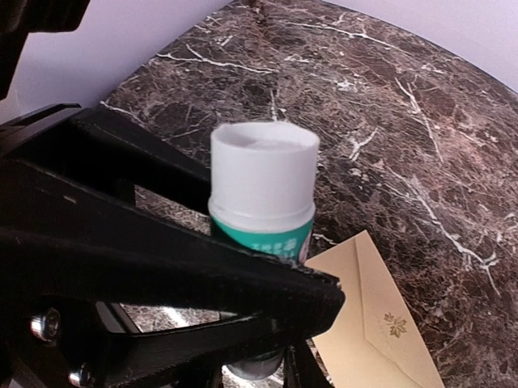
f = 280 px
Would the claim 'the envelope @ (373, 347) sits to the left of the small white cap @ (263, 162) from the camera's view' be a mistake?
yes
If the goal is to get the envelope nearer the photo's vertical midline, should I tap its left or right side?
right
